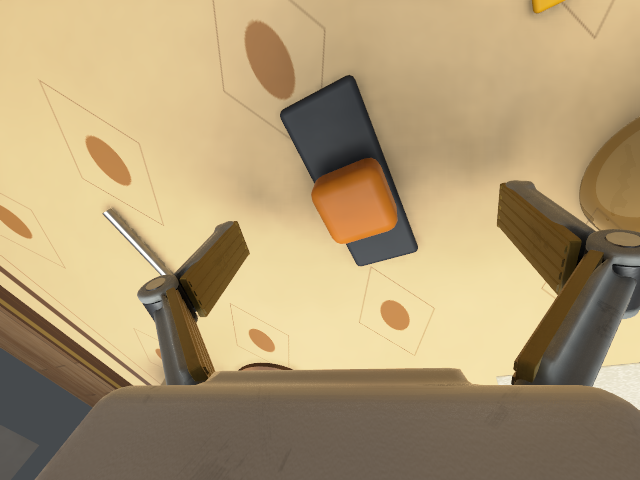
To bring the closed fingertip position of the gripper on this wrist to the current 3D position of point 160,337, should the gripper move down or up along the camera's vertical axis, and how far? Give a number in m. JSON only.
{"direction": "down", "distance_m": 0.047}

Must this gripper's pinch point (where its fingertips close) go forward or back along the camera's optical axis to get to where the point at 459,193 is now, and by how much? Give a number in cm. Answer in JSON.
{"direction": "forward", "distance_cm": 2.4}

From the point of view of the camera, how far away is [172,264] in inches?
10.96

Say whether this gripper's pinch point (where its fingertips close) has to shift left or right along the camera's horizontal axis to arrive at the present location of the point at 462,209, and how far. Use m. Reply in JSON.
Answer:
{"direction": "right", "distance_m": 0.074}

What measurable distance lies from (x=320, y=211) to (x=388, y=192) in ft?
0.139

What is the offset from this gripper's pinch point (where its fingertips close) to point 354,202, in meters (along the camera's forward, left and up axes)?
(0.003, 0.002, 0.012)

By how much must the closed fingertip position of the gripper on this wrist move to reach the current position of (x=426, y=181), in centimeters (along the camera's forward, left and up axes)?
(2.3, -4.7, 2.8)

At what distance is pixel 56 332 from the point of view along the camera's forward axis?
200.0 cm

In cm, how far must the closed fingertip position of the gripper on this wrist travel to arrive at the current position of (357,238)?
2.1

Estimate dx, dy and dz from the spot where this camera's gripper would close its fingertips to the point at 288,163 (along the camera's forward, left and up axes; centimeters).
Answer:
(3.1, 4.4, 4.2)

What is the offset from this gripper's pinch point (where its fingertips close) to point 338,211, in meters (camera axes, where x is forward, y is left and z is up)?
(0.008, 0.011, 0.007)

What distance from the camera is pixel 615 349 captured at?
0.249m

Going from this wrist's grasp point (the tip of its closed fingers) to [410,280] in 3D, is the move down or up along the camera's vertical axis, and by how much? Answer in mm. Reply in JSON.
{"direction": "down", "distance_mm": 44}

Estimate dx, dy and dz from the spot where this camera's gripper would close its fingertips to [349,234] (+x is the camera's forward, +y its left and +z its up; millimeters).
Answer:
(16, 4, -7)

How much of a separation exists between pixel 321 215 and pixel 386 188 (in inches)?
1.67

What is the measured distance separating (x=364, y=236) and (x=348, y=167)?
1.73 inches

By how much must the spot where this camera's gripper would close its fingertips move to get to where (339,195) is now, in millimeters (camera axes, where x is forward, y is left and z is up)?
(2, 11, 16)

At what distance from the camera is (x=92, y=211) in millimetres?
257

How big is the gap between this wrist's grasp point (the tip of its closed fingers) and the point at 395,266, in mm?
83

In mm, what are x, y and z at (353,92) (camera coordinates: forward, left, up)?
(166, -19, 83)
